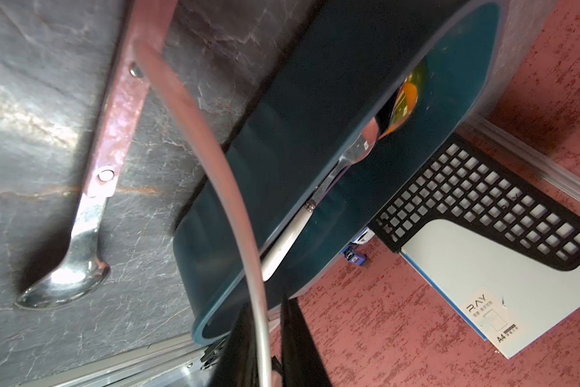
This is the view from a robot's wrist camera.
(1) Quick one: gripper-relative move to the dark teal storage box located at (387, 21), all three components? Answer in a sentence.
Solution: Shift 1.9 inches right, 3.5 inches up and 2.3 inches forward.
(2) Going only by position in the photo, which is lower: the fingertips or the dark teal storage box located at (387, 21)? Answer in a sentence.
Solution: In the photo, the fingertips appear lower than the dark teal storage box located at (387, 21).
